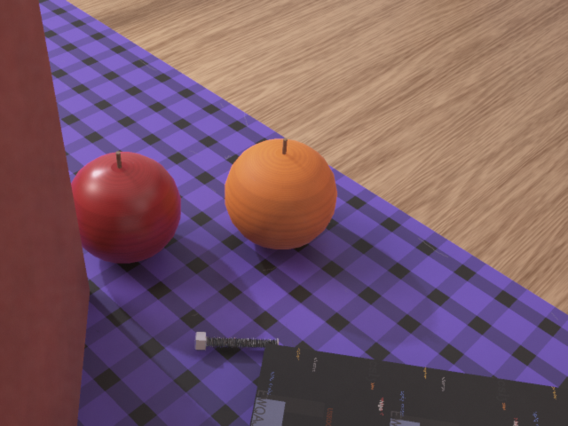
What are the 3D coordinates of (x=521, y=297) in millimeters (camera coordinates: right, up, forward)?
(142, -51, 435)

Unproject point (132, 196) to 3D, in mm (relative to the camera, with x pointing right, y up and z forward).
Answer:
(-82, 9, 396)

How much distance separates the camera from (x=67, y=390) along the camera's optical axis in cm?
33.0

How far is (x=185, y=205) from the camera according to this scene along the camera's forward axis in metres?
0.476

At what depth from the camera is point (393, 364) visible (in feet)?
1.231

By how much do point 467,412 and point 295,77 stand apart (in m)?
1.745

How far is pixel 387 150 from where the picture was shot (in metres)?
1.815

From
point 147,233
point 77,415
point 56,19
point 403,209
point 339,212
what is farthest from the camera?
point 403,209

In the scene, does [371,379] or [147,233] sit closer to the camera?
[371,379]

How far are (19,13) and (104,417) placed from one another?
0.198 m

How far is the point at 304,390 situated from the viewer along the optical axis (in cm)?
36.0

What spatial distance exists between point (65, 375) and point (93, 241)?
95 millimetres

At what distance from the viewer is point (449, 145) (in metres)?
1.848

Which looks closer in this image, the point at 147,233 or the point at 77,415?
the point at 77,415

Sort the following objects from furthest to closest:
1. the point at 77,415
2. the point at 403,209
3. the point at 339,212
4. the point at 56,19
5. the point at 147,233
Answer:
1. the point at 403,209
2. the point at 56,19
3. the point at 339,212
4. the point at 147,233
5. the point at 77,415

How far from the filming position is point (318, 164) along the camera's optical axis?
424 mm

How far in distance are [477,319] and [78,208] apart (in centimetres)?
23.4

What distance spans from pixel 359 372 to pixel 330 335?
3.9 centimetres

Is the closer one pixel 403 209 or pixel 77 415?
pixel 77 415

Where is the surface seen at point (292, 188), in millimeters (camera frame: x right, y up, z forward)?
(5, 14, 409)

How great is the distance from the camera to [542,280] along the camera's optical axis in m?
1.521

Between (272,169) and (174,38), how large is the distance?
6.014 ft

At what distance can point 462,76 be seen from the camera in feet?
6.875
